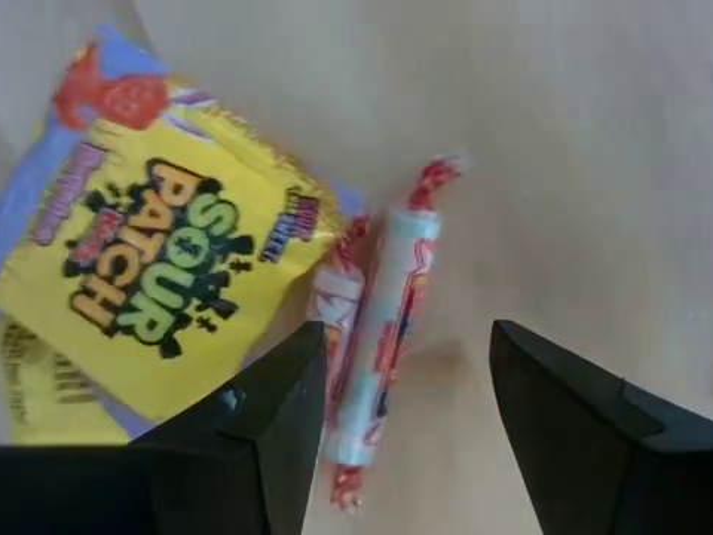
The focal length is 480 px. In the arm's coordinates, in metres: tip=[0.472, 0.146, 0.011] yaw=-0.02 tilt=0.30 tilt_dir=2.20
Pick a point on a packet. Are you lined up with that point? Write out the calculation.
Packet: at (158, 225)
Going straight down, the gripper lands at: (425, 334)
Error right in the picture ≈ -0.056 m
Error up in the picture ≈ 0.028 m
Picture right, in the arm's axes = (cos(yaw), sin(yaw)) = (cos(-0.02), sin(-0.02)) = (1.000, -0.020)
Picture up, in the arm's axes = (-sin(yaw), cos(yaw)) = (0.020, 1.000)
Move = error right × picture right + error up × picture up = -0.056 × (1.000, -0.020) + 0.028 × (0.020, 1.000) = (-0.055, 0.029) m
Target = tip + move = (0.472, 0.146) + (-0.055, 0.029) = (0.417, 0.175) m
Distance to move = √((-0.055)² + 0.029²) = 0.062 m
Lined up (within 0.02 m)? 0.062 ≥ 0.02, so no
